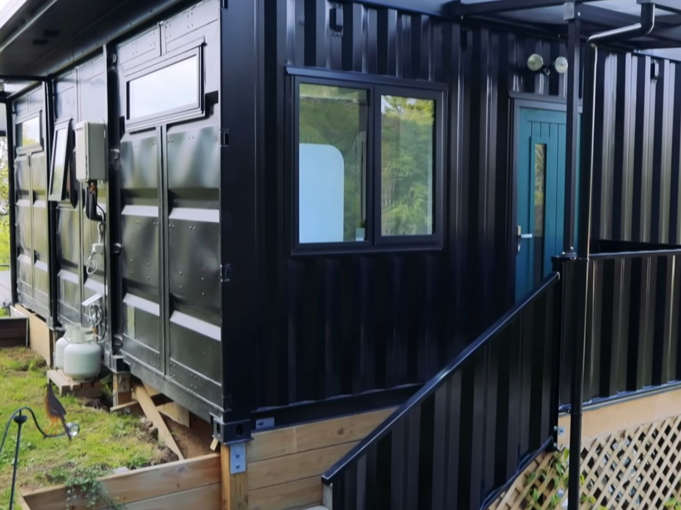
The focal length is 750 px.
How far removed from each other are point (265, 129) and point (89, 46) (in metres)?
2.63

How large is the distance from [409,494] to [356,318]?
1140 mm

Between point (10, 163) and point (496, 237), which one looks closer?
point (496, 237)

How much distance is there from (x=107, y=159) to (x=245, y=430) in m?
2.50

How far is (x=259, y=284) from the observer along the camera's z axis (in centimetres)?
405

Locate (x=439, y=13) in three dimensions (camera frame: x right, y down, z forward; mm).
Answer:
(615, -1501, 4657)

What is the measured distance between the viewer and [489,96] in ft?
16.3

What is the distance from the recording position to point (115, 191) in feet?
18.1

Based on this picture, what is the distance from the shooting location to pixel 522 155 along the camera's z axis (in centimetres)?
522

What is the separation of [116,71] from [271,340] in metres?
2.50

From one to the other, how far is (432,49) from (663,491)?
334 cm

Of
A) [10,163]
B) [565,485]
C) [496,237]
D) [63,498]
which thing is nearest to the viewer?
[63,498]

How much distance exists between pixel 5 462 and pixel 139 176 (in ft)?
6.29

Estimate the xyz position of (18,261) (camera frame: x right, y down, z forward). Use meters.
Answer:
(-3.78, 0.08, 9.04)

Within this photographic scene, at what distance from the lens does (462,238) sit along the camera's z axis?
488 cm

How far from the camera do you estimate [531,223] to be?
5.33 m

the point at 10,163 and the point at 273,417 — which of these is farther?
the point at 10,163

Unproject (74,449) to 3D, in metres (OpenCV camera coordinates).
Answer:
(-1.58, 1.16, 4.55)

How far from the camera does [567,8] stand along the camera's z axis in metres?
4.01

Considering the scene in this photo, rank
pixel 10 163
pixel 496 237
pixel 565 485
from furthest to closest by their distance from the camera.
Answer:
pixel 10 163, pixel 496 237, pixel 565 485

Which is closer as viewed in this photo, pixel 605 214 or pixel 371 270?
pixel 371 270

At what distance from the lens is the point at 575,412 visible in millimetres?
4034

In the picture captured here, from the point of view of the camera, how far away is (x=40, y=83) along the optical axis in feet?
25.2
